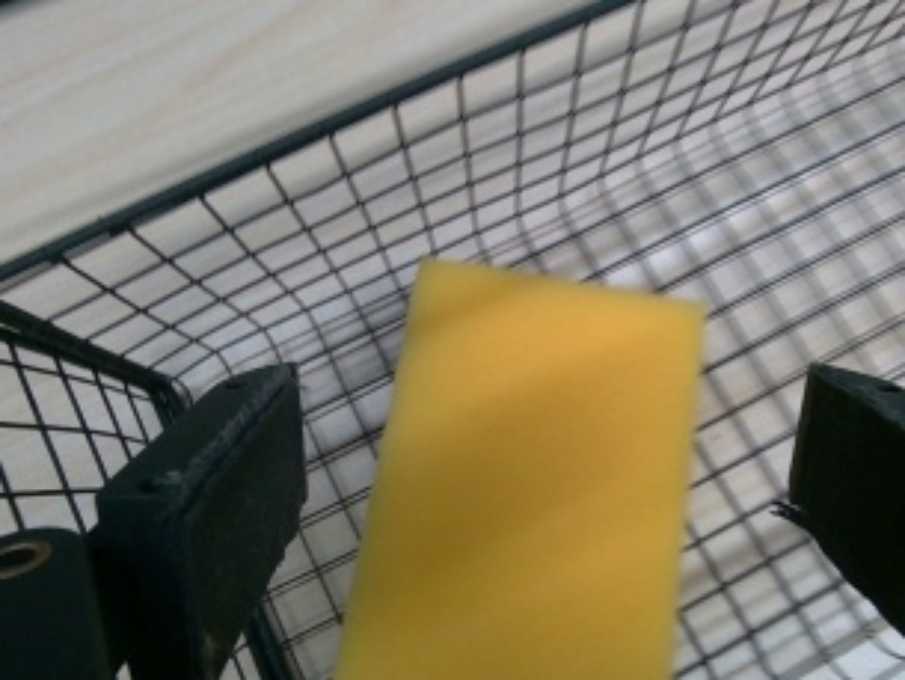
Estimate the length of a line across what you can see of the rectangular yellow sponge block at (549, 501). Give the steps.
Physical size ≈ 6.8 cm
Edge pixels: (373, 485), (681, 514)
Apparent size = sqrt((681 - 373)^2 + (514 - 485)^2) = 309 px
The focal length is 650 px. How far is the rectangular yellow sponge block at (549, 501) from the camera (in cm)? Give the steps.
Depth = focal length * physical size / apparent size = 650 * 6.8 / 309 = 14.3 cm
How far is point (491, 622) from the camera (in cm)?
13.4
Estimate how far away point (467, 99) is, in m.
0.20
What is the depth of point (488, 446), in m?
0.14
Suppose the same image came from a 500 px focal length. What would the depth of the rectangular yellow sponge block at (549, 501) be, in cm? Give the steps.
Depth = focal length * physical size / apparent size = 500 * 6.8 / 309 = 11.0 cm
